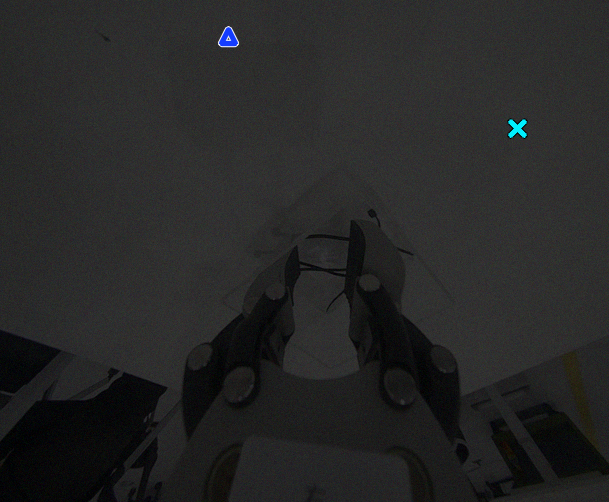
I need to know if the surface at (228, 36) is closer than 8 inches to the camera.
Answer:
Yes
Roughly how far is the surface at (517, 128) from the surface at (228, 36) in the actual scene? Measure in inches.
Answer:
Approximately 5.8 inches
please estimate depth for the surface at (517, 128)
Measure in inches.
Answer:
Approximately 4.5 inches
